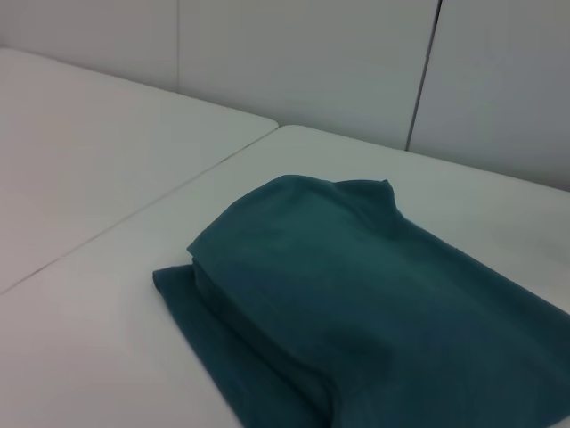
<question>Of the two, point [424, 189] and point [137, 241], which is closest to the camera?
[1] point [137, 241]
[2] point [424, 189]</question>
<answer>[1]</answer>
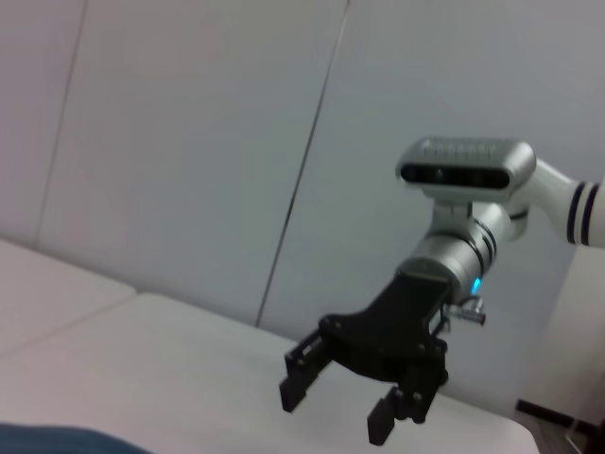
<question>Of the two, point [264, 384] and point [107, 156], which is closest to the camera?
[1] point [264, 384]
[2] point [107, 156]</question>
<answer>[1]</answer>
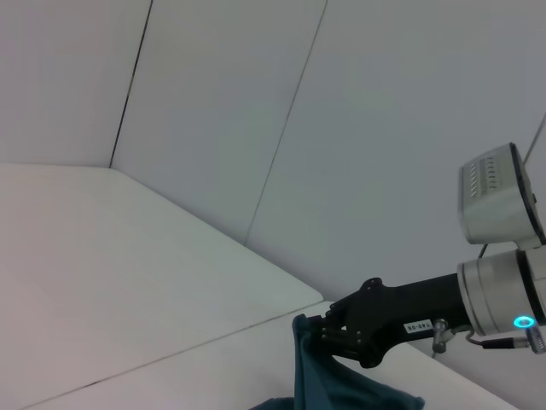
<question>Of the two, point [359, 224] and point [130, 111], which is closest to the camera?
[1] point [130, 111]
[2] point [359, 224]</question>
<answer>[2]</answer>
